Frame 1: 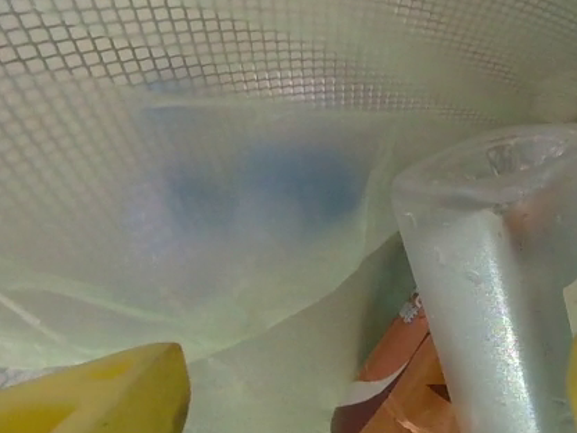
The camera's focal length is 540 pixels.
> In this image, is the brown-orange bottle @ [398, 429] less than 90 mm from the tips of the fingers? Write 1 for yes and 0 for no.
0
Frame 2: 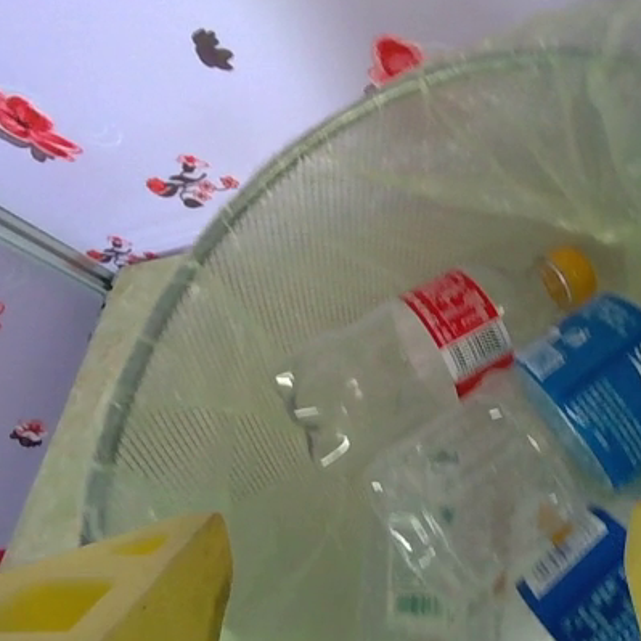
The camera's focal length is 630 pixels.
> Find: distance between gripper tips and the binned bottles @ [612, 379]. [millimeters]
140 mm.
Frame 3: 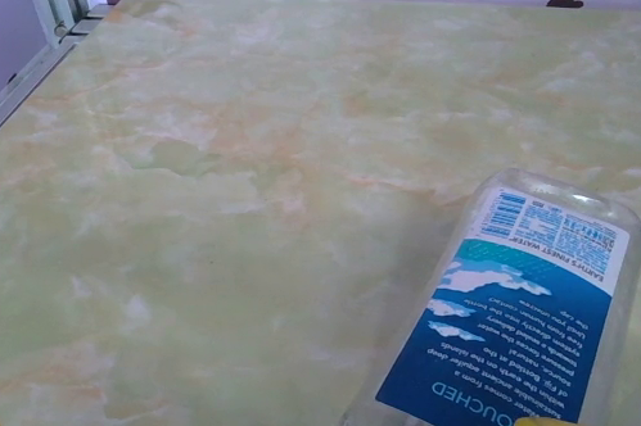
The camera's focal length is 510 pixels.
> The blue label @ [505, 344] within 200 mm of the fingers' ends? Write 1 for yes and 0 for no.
1
